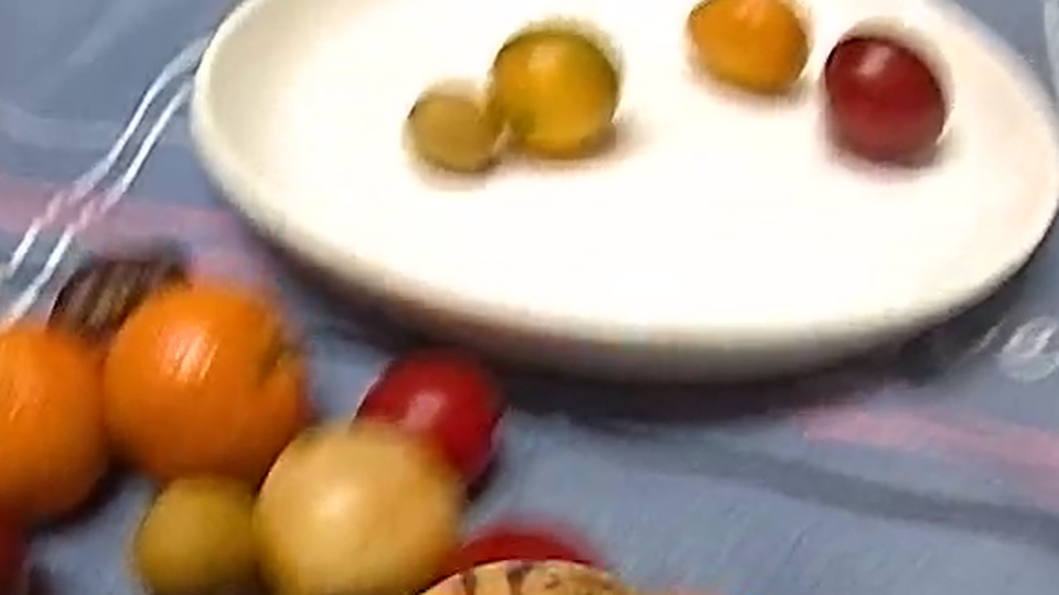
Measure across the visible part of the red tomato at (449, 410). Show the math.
Real size ≈ 2.8 cm
Edge pixels: (385, 370), (496, 440)
Size in pixels = √((496 − 385)² + (440 − 370)²) = 131 px
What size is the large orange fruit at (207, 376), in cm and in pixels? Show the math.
Real size ≈ 4.0 cm
Edge pixels: (199, 474), (215, 284)
Size in pixels = √((215 − 199)² + (474 − 284)²) = 191 px
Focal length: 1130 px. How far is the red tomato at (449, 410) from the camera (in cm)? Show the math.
Depth = focal length × real size ÷ size in pixels = 1130 × 2.8 ÷ 131 = 24.2 cm
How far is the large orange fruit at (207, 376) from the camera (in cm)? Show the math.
Depth = focal length × real size ÷ size in pixels = 1130 × 4.0 ÷ 191 = 23.7 cm
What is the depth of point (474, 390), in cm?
23.5
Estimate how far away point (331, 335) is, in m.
0.277
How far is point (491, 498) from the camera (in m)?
0.240
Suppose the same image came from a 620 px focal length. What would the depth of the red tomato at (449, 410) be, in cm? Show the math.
Depth = focal length × real size ÷ size in pixels = 620 × 2.8 ÷ 131 = 13.3 cm
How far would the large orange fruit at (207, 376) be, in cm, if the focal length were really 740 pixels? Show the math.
Depth = focal length × real size ÷ size in pixels = 740 × 4.0 ÷ 191 = 15.5 cm
